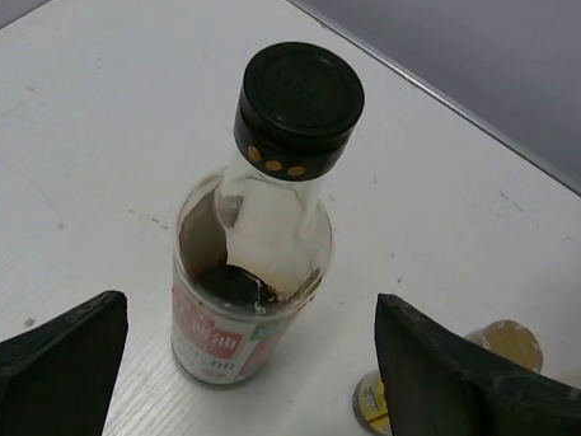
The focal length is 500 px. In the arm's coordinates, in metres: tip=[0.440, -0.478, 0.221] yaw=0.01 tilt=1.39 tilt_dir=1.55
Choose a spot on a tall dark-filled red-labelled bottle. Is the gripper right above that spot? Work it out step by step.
Tall dark-filled red-labelled bottle: at (254, 231)
Spot straight below the gripper: (203, 419)
Error right in the picture: about 0.002 m
Error up in the picture: about 0.029 m
Picture right, in the arm's axes = (cos(yaw), sin(yaw)) = (cos(0.01), sin(0.01)) = (1.000, 0.010)
Picture up, in the arm's axes = (-sin(yaw), cos(yaw)) = (-0.010, 1.000)
Move = error right * picture right + error up * picture up = 0.002 * (1.000, 0.010) + 0.029 * (-0.010, 1.000) = (0.002, 0.029) m
Goal = tip + move = (0.440, -0.478) + (0.002, 0.029) = (0.442, -0.449) m
Distance to move = sqrt(0.002^2 + 0.029^2) = 0.029 m
Lined up (within 0.02 m)? 0.029 >= 0.02, so no
